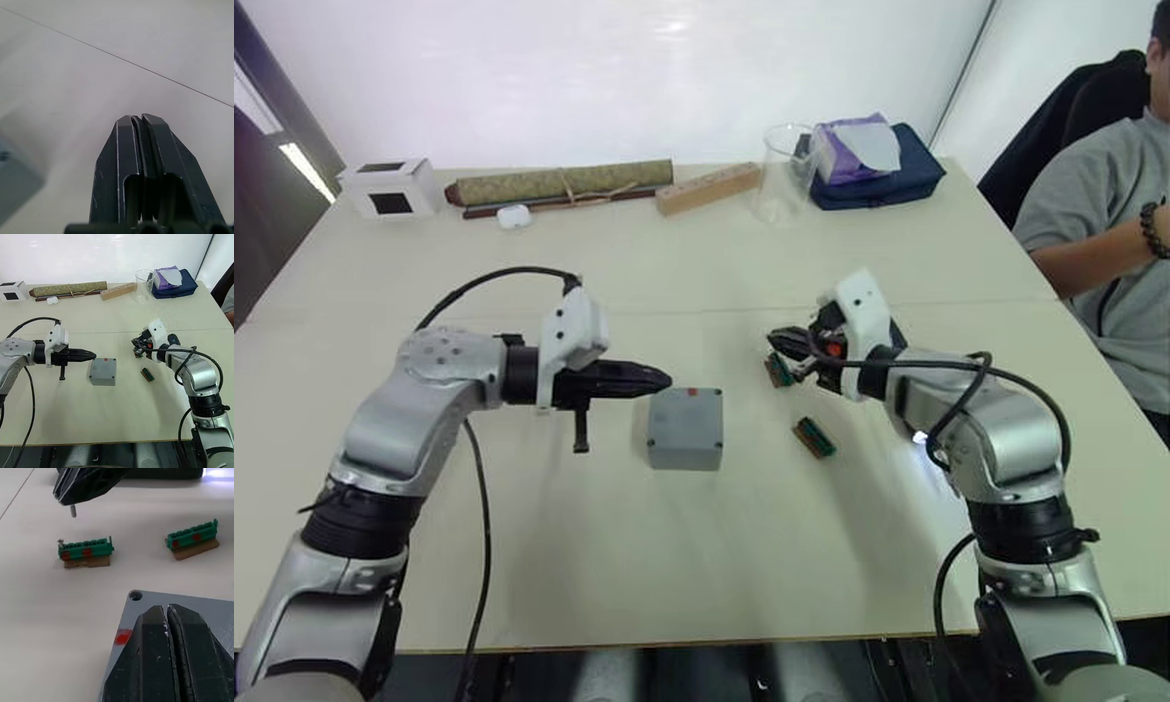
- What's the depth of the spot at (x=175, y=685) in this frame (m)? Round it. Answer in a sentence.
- From the viewpoint of this photo, the spot at (x=175, y=685) is 0.06m away.
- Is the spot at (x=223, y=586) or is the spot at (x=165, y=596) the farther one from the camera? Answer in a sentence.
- Of the spot at (x=223, y=586) and the spot at (x=165, y=596), the one farther from the camera is the spot at (x=223, y=586).
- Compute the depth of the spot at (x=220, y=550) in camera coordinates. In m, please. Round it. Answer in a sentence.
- Along the camera's viewing axis, the spot at (x=220, y=550) is 0.28m out.
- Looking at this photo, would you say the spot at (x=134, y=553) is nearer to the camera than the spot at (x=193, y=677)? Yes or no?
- no
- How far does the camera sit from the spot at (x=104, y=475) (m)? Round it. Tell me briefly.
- Measured from the camera, the spot at (x=104, y=475) is 0.21m away.
